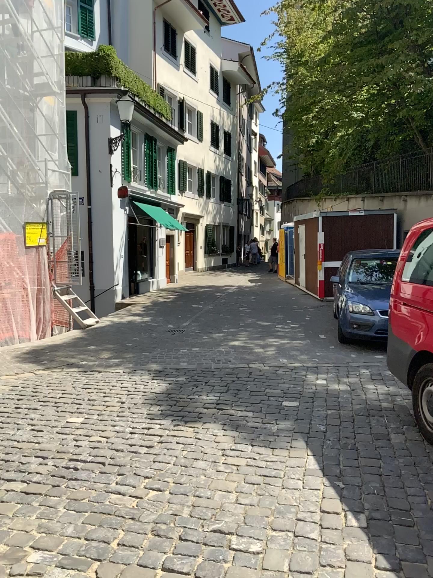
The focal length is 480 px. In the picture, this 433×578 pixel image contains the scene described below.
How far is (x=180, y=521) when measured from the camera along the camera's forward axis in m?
2.72

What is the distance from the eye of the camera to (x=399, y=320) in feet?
14.5

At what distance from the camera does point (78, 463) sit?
3438mm

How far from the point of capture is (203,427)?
165 inches

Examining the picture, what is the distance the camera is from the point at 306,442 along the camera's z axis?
3883 millimetres

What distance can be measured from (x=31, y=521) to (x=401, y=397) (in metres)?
3.66

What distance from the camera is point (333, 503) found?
291 centimetres

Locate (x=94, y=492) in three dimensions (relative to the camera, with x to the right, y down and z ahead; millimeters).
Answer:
(-767, 1280, 3014)

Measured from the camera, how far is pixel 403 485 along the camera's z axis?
3154 millimetres

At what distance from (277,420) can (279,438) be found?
15.4 inches

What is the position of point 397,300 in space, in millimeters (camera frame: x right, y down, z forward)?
(1692, 122, 4543)

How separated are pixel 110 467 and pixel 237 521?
3.51ft

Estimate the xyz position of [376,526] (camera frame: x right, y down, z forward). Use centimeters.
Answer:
(89, 133, 268)

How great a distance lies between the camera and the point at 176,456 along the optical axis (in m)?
3.60

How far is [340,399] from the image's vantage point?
15.9 feet
